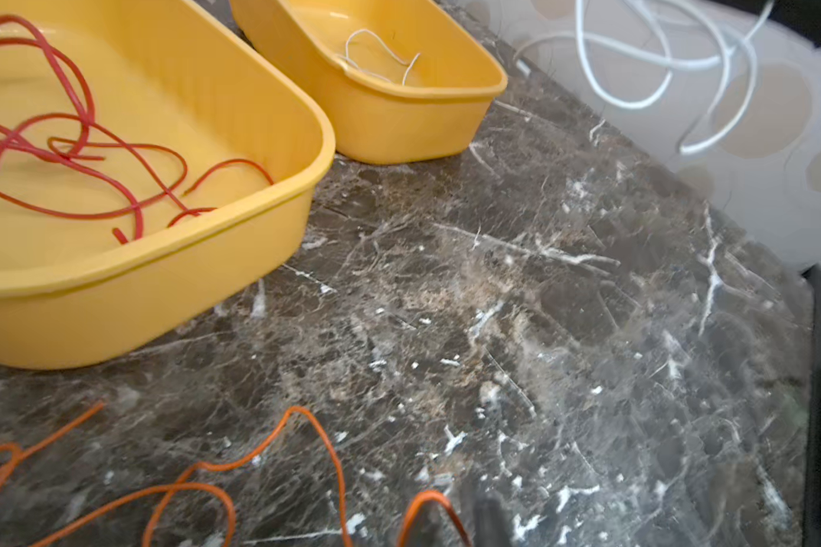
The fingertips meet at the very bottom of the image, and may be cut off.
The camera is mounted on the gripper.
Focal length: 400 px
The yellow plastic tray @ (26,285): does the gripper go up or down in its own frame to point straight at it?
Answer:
up
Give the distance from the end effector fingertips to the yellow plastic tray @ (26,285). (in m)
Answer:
around 0.125m
